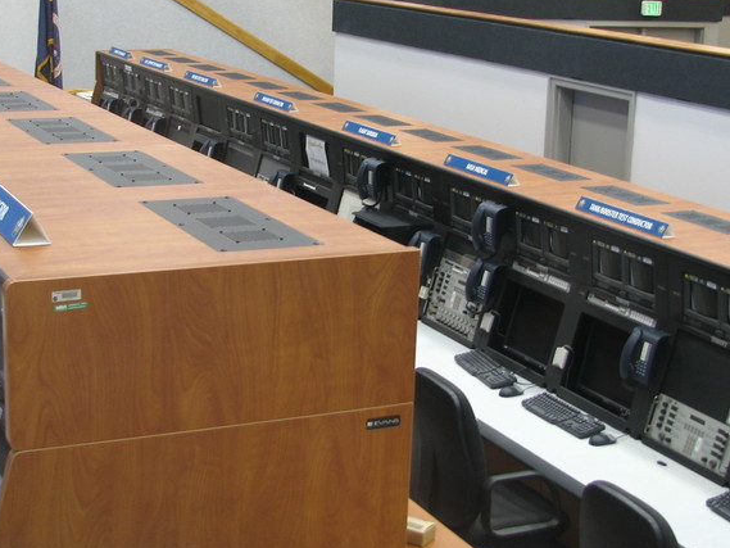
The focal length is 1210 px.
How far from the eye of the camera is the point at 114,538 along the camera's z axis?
70.7 inches

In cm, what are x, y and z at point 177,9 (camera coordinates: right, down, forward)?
(-202, -285, 1290)

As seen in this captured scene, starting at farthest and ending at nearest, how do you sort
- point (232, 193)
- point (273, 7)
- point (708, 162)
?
1. point (273, 7)
2. point (708, 162)
3. point (232, 193)

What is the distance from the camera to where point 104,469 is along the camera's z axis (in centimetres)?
175

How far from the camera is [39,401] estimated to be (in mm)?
1669

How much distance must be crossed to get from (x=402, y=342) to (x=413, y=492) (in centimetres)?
230

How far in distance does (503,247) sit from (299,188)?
1787 mm

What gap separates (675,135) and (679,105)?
162 mm

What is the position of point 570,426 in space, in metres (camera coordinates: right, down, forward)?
(0.69, 0.51, 4.12)

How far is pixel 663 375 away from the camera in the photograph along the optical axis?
4.06 m

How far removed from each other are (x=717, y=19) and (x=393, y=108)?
3998 millimetres

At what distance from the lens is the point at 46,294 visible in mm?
1649

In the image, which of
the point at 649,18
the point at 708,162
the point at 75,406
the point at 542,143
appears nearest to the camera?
the point at 75,406

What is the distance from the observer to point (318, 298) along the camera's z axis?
1.84m

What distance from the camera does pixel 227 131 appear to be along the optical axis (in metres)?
7.22

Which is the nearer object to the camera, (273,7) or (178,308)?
(178,308)

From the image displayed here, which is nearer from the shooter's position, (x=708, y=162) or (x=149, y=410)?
(x=149, y=410)

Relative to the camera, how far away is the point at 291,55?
1382cm

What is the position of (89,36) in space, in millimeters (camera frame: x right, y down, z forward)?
(-2862, -2462, 12415)

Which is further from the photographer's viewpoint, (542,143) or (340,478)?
(542,143)

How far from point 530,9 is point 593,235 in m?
6.80

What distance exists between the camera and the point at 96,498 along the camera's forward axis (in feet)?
5.78

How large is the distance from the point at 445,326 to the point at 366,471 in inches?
123
